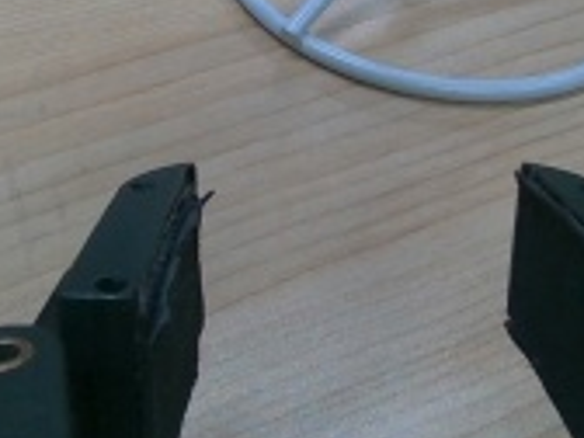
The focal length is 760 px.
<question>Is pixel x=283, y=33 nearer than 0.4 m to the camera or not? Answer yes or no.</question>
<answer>yes</answer>
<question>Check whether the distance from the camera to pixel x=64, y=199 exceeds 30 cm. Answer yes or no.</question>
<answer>no</answer>
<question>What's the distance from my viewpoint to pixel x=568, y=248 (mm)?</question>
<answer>approximately 87 mm</answer>
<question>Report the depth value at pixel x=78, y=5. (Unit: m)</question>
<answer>approximately 0.202 m</answer>
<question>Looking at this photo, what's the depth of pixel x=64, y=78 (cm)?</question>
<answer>approximately 18.7 cm</answer>
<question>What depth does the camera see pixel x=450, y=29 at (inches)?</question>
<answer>approximately 8.0 in</answer>
